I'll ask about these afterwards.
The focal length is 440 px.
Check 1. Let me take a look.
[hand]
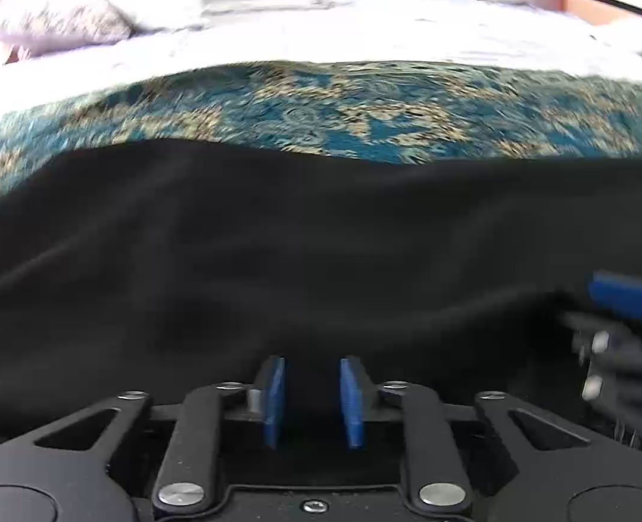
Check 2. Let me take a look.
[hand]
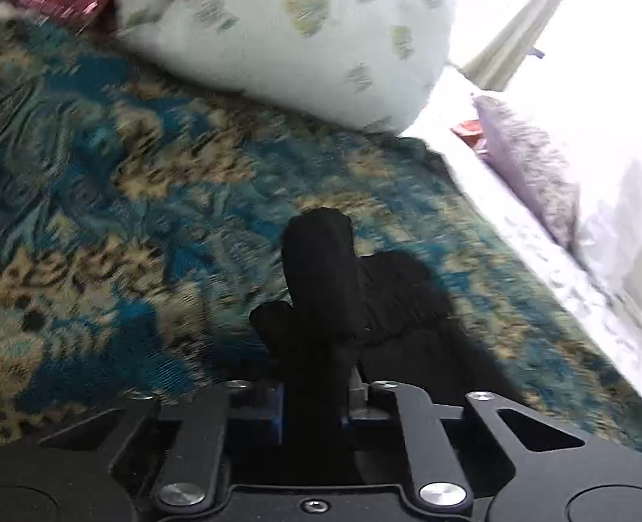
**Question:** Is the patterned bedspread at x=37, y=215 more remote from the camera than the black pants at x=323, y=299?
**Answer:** yes

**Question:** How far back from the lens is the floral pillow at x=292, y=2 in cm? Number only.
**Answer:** 29.2

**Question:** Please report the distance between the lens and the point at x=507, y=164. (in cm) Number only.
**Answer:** 99.3

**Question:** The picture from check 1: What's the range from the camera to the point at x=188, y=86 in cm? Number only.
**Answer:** 49.7

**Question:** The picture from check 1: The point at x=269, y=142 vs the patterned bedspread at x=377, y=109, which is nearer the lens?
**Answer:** point at x=269, y=142

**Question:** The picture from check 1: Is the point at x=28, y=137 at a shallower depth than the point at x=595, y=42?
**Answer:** yes

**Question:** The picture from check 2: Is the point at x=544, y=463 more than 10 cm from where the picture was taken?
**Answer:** no

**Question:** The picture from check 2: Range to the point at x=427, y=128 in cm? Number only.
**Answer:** 92.2

